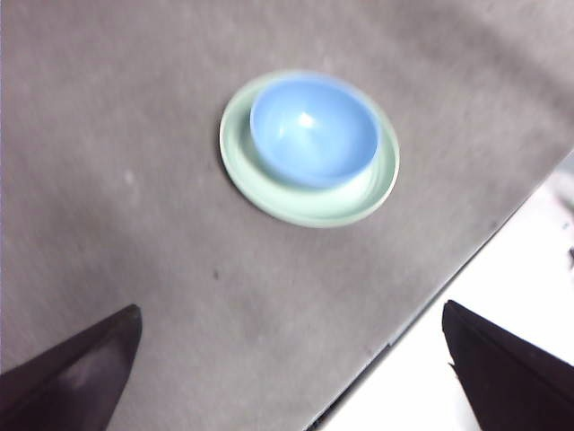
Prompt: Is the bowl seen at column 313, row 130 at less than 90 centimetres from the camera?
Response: yes

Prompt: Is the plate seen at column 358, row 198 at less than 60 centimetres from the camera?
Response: yes

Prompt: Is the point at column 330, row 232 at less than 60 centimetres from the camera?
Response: yes

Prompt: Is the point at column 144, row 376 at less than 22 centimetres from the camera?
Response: no

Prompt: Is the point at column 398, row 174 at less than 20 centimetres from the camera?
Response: no

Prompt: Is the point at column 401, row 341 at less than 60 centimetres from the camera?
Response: yes

